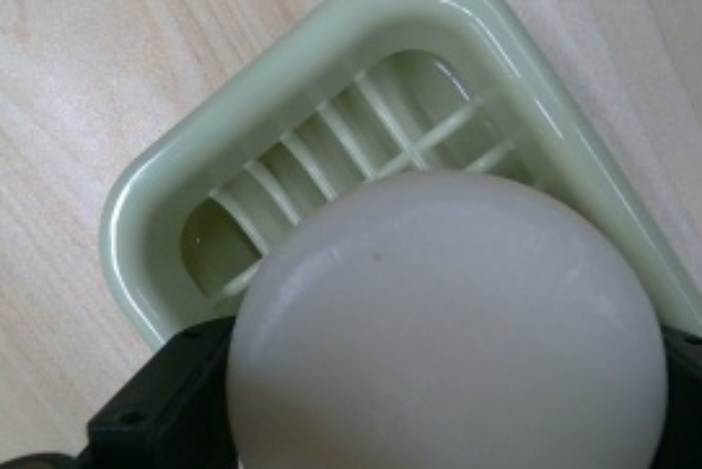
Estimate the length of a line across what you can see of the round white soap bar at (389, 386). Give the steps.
Real size ≈ 6.1 cm
Opposite edges: (229, 386), (664, 386)
Size in pixels = 664 − 229 = 435 px
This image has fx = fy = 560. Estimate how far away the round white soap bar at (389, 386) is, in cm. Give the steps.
Distance = focal length × real size / size in pixels = 560 × 6.1 / 435 = 7.9 cm
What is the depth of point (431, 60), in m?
0.103
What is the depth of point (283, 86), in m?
0.089
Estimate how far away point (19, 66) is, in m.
0.124
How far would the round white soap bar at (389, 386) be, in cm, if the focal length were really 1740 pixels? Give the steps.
Distance = focal length × real size / size in pixels = 1740 × 6.1 / 435 = 24.4 cm
